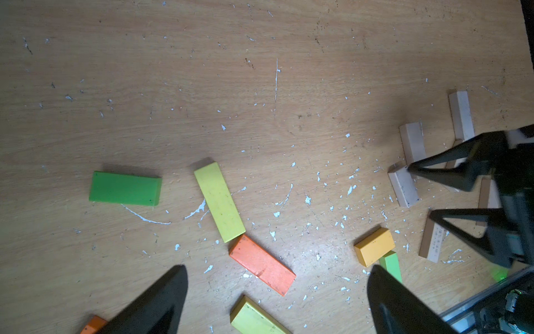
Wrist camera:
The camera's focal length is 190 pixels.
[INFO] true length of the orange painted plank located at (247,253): 9 cm
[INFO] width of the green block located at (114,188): 3 cm
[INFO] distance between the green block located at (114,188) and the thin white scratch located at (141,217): 4 cm
